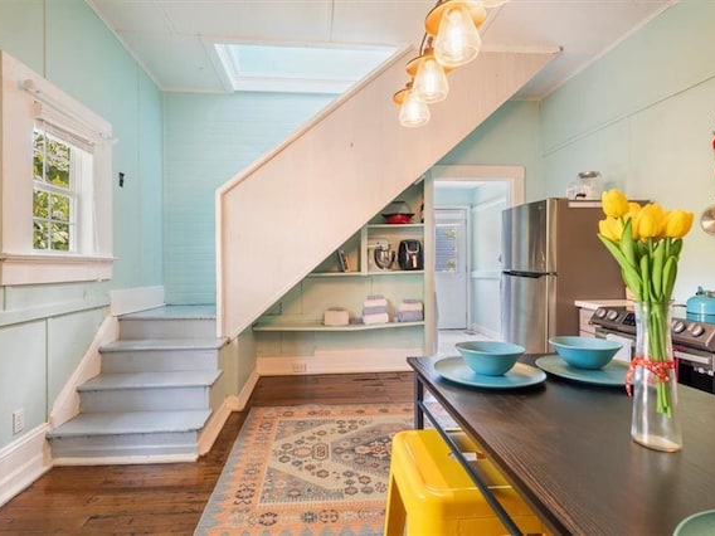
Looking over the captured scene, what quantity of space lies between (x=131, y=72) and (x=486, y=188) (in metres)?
5.12

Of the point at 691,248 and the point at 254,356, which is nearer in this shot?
the point at 691,248

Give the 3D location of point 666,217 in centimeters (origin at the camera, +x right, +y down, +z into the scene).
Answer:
(59, -10, 74)

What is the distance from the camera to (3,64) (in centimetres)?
183

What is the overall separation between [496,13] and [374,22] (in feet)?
2.96

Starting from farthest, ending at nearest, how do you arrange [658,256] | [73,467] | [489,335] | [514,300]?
[489,335] > [514,300] > [73,467] > [658,256]

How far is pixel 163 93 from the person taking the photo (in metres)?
3.84

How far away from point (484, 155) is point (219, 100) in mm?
2924

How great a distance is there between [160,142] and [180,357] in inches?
93.3

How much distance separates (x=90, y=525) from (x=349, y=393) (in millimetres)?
2039

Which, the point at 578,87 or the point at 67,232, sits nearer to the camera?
the point at 67,232

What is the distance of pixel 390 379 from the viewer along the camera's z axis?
12.3 feet

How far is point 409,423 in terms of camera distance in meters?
2.71

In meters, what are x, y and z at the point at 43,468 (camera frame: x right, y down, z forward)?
(-1.80, 1.15, 2.07)

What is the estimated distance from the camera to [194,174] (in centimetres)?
390

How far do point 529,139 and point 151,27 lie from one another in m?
3.80

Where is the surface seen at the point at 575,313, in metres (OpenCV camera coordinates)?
(1.64, 0.35, 2.87)

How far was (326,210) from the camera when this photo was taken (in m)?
2.97

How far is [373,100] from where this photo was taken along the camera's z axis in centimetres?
305

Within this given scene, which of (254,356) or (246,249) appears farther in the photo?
(254,356)

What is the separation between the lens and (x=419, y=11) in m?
2.78

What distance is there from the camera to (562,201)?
2883 mm

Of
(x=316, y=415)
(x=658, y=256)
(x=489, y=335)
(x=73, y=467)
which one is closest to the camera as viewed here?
(x=658, y=256)
